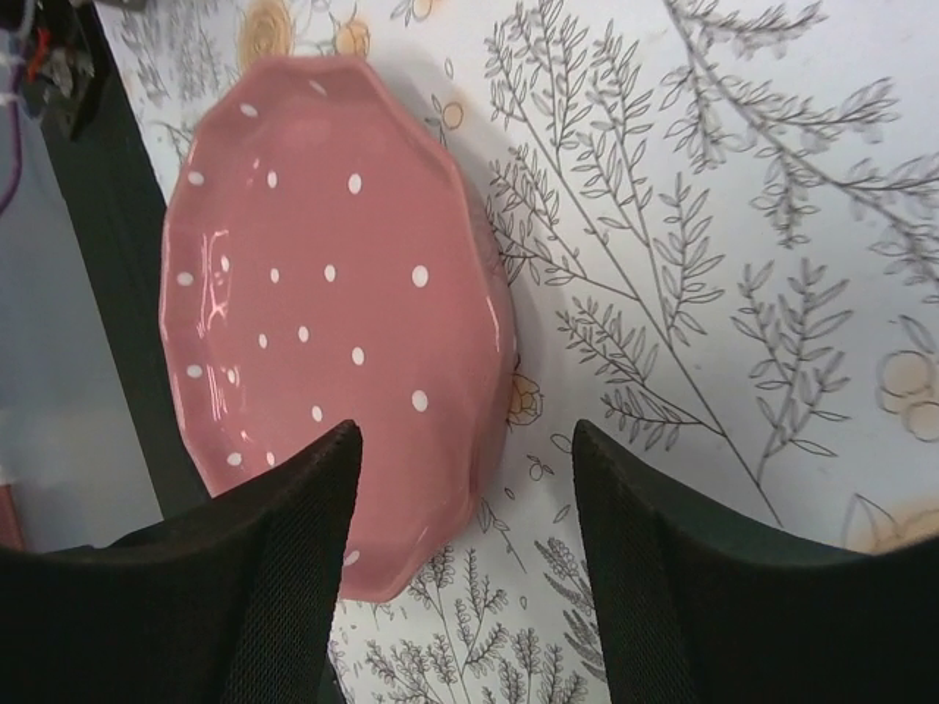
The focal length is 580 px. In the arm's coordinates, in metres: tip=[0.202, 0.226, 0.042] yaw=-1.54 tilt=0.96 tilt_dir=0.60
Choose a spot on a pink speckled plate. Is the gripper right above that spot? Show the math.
Pink speckled plate: pixel (338, 289)
Spot straight below the gripper: (533, 412)
Gap right in the image ≈ -0.079 m
Gap up in the image ≈ 0.037 m
Image right, in the arm's axes = (cos(yaw), sin(yaw)) = (cos(-1.54), sin(-1.54)) = (0.031, -1.000)
Image up, in the arm's axes = (-sin(yaw), cos(yaw)) = (1.000, 0.031)
Move = gap right × image right + gap up × image up = -0.079 × (0.031, -1.000) + 0.037 × (1.000, 0.031) = (0.035, 0.080) m
Goal = tip + move = (0.202, 0.226) + (0.035, 0.080) = (0.237, 0.306) m
Length of the move = √(0.035² + 0.080²) = 0.087 m
Lined up (within 0.02 m)? 0.087 ≥ 0.02, so no
